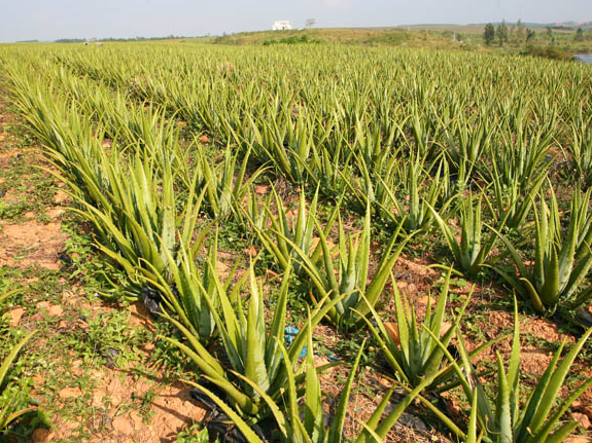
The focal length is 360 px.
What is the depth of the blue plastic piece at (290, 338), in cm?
189.4
